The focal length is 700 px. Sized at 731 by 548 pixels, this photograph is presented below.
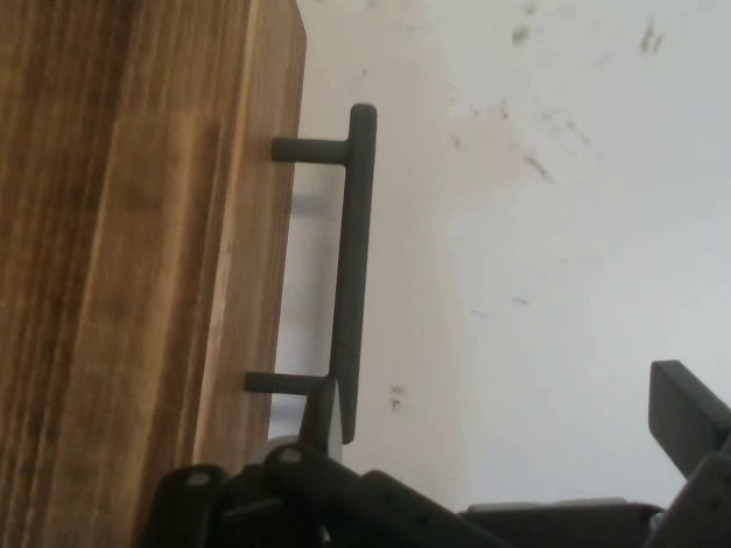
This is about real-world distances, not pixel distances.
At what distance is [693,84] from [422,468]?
0.290 metres

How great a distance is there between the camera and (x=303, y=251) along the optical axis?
1.439 ft

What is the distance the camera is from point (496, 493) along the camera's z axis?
1.287 ft

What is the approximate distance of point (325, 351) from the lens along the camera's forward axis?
1.378ft

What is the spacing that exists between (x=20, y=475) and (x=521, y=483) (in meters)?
0.251

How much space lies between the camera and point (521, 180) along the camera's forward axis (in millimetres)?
439

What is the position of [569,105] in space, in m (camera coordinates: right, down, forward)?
(0.129, -0.107, 0.449)

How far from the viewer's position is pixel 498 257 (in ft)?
1.400

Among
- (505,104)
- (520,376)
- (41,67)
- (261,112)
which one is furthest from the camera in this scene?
(505,104)

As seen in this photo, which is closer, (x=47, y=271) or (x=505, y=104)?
(x=47, y=271)

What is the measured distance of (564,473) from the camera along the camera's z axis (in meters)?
0.391

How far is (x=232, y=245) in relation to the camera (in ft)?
1.029

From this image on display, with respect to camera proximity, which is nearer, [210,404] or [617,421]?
[210,404]

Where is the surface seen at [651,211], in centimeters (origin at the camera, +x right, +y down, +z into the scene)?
(17.1, -3.7, 42.6)

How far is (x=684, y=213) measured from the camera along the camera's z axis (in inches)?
16.70

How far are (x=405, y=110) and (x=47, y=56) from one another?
217 millimetres

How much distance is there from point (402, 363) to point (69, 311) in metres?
0.193

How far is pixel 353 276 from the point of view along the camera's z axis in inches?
14.20

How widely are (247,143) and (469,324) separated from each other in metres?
0.171

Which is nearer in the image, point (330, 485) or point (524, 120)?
point (330, 485)

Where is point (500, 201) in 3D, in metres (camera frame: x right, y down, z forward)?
(0.084, -0.045, 0.436)

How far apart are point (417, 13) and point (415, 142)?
0.094m

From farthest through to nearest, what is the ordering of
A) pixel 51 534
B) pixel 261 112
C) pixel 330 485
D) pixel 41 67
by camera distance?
pixel 261 112
pixel 41 67
pixel 51 534
pixel 330 485
